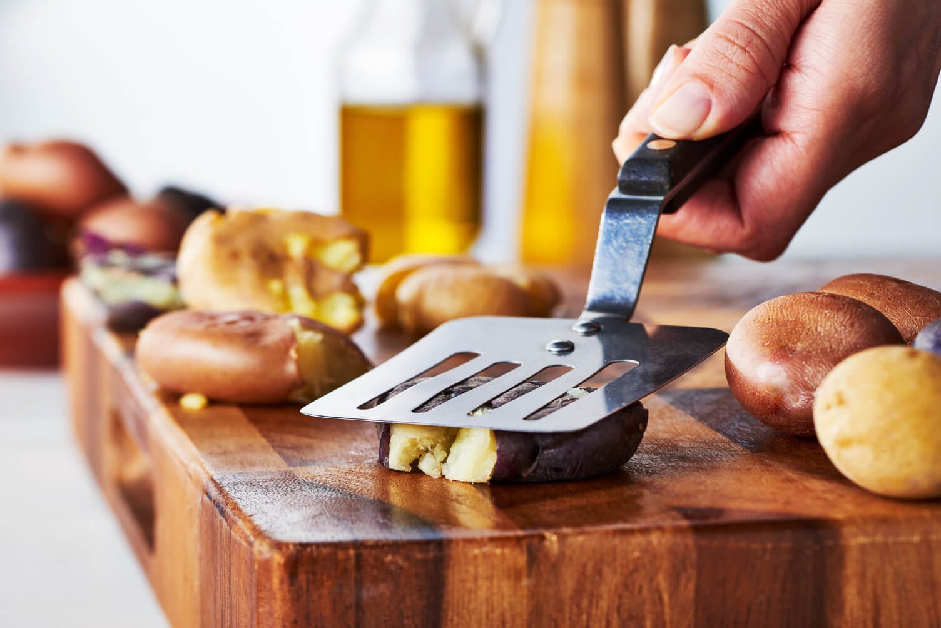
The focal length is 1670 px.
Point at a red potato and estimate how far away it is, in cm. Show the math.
Location: (246, 356)
Edge pixels: (136, 349), (369, 364)
Apparent size = sqrt((369 - 136)^2 + (364 - 349)^2) = 233 px
Actual size: about 6.6 cm
Depth = focal length * actual size / apparent size = 1670 * 6.6 / 233 = 47.3 cm
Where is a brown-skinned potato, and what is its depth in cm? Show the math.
Location: (523, 446)
Edge pixels: (380, 445), (640, 441)
Apparent size = sqrt((640 - 380)^2 + (445 - 441)^2) = 260 px
Actual size: about 6.1 cm
Depth = focal length * actual size / apparent size = 1670 * 6.1 / 260 = 39.2 cm
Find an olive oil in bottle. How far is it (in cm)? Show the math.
Location: (412, 175)
Edge pixels: (388, 106), (438, 252)
Apparent size = sqrt((438 - 388)^2 + (252 - 106)^2) = 154 px
Actual size: about 7.9 cm
Depth = focal length * actual size / apparent size = 1670 * 7.9 / 154 = 85.7 cm
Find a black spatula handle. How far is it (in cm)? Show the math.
Location: (679, 164)
Edge pixels: (619, 189), (760, 127)
Apparent size = sqrt((760 - 619)^2 + (189 - 127)^2) = 154 px
Actual size: about 4.4 cm
Depth = focal length * actual size / apparent size = 1670 * 4.4 / 154 = 47.7 cm
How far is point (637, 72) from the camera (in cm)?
86.2
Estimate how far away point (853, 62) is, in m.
0.53
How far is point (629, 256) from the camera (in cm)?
45.3
